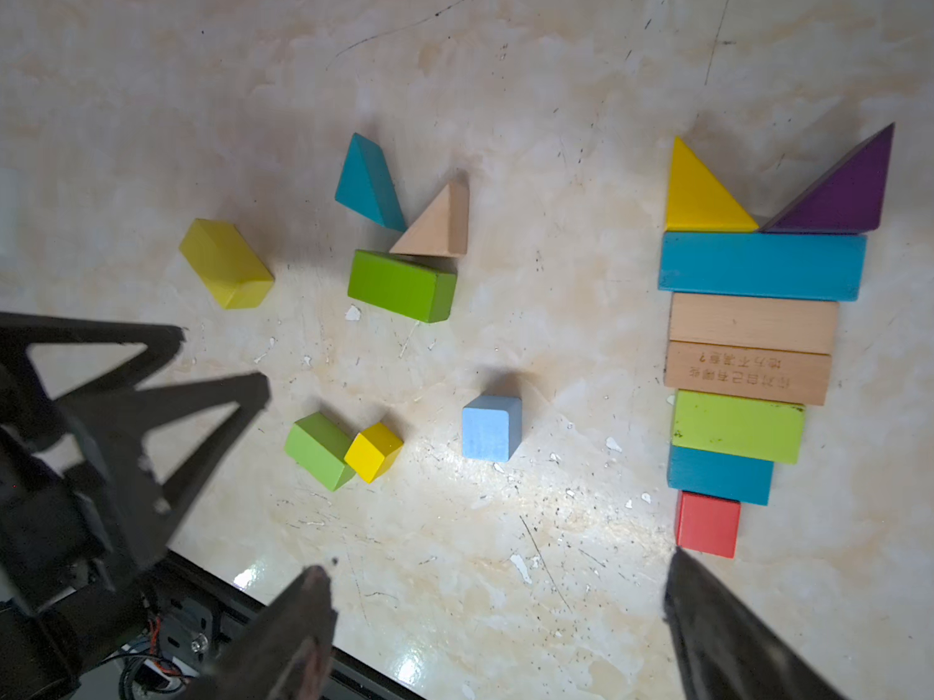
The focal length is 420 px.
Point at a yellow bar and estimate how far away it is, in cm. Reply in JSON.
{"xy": [225, 263], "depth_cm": 30.0}
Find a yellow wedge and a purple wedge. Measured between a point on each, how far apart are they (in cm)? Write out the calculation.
Yellow wedge: at (701, 198), depth ≈ 20.4 cm
Purple wedge: at (841, 195), depth ≈ 18.7 cm
Gap across the image ≈ 5.5 cm
Depth gap = 20.4 - 18.7 = 1.7 cm
Distance = √(gap across the image² + depth gap²) = √(5.5² + 1.7²) = 5.8 cm
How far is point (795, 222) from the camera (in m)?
0.194
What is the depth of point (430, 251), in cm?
25.1
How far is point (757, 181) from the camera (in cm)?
22.1
